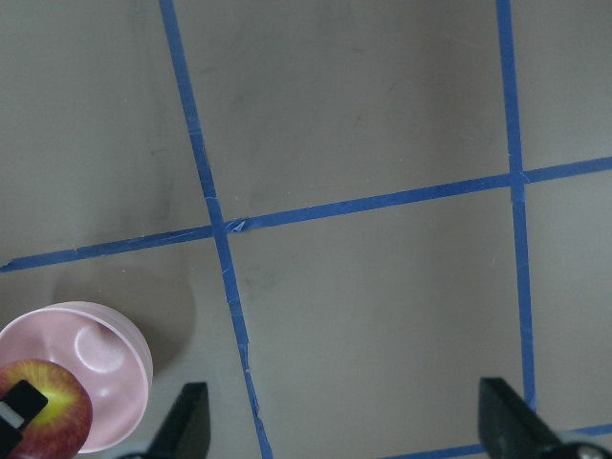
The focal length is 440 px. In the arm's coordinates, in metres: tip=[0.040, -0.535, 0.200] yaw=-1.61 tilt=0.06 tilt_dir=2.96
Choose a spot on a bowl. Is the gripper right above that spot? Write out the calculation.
Bowl: pixel (88, 338)
Going straight down, the gripper lands at: (326, 262)
Error right in the image: about -0.203 m
Error up in the image: about -0.065 m
Image right, in the arm's axes = (cos(yaw), sin(yaw)) = (cos(-1.61), sin(-1.61)) = (-0.039, -0.999)
Image up, in the arm's axes = (-sin(yaw), cos(yaw)) = (0.999, -0.039)
Move = error right * image right + error up * image up = -0.203 * (-0.039, -0.999) + (-0.065) * (0.999, -0.039) = (-0.057, 0.205) m
Goal = tip + move = (0.040, -0.535) + (-0.057, 0.205) = (-0.017, -0.330) m
Distance to move = sqrt((-0.057)^2 + 0.205^2) = 0.213 m
Lined up (within 0.02 m)? 0.213 >= 0.02, so no
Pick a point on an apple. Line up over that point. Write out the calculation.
Apple: pixel (55, 434)
Going straight down, the gripper lands at: (326, 262)
Error right in the image: about -0.177 m
Error up in the image: about -0.088 m
Image right, in the arm's axes = (cos(yaw), sin(yaw)) = (cos(-1.61), sin(-1.61)) = (-0.039, -0.999)
Image up, in the arm's axes = (-sin(yaw), cos(yaw)) = (0.999, -0.039)
Move = error right * image right + error up * image up = -0.177 * (-0.039, -0.999) + (-0.088) * (0.999, -0.039) = (-0.081, 0.180) m
Goal = tip + move = (0.040, -0.535) + (-0.081, 0.180) = (-0.041, -0.355) m
Distance to move = sqrt((-0.081)^2 + 0.180^2) = 0.197 m
Already lined up (within 0.02 m)? 0.197 >= 0.02, so no
